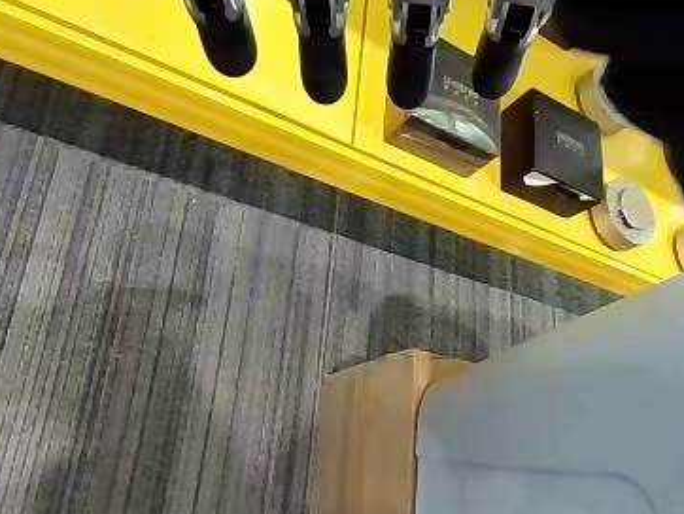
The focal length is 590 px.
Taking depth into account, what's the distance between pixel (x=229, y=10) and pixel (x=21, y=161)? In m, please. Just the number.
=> 0.522
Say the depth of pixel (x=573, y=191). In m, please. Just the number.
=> 0.598
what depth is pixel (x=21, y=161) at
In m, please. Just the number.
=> 0.593
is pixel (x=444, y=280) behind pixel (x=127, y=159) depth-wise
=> yes
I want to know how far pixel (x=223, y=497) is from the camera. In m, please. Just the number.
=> 0.560
